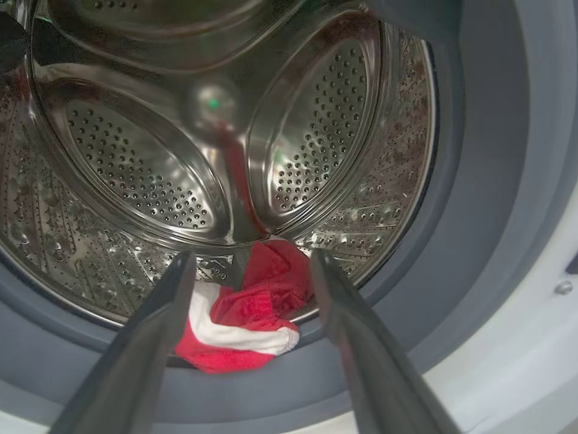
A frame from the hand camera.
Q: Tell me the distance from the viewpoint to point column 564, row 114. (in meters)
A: About 0.099 m.
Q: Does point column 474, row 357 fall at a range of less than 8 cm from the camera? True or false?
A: False.
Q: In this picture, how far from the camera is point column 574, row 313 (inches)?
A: About 6.7 in.
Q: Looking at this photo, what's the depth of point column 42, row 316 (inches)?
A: About 7.3 in.
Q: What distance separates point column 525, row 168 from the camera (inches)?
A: About 4.6 in.
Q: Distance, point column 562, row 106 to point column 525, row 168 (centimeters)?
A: About 2.5 cm.
